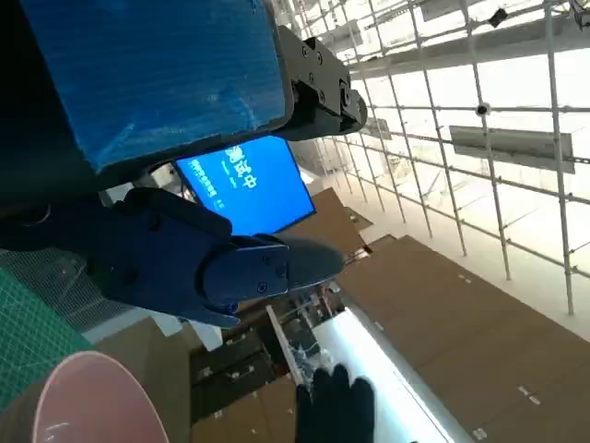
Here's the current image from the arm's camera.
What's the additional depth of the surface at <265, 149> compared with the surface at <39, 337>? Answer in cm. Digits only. 70.0
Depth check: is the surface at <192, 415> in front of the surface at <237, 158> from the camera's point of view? no
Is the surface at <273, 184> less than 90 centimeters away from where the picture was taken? no
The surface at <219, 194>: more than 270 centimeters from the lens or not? no
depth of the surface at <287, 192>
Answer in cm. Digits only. 120.0
